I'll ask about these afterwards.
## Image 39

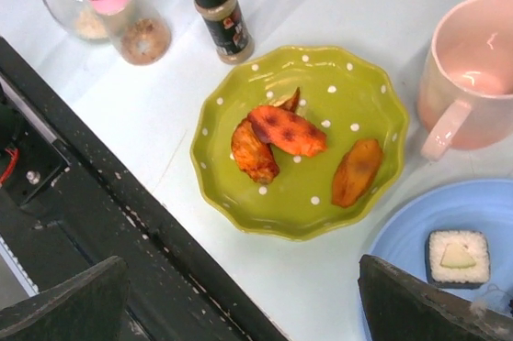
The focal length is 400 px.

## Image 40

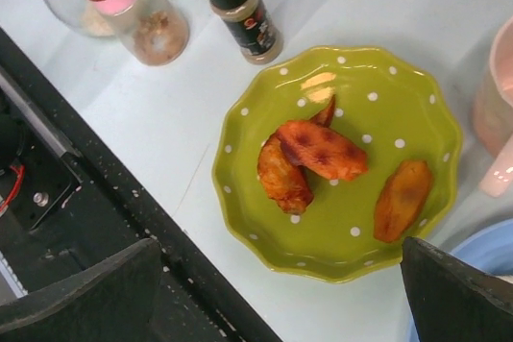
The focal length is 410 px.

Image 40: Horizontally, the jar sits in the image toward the left.
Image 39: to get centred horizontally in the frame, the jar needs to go right.
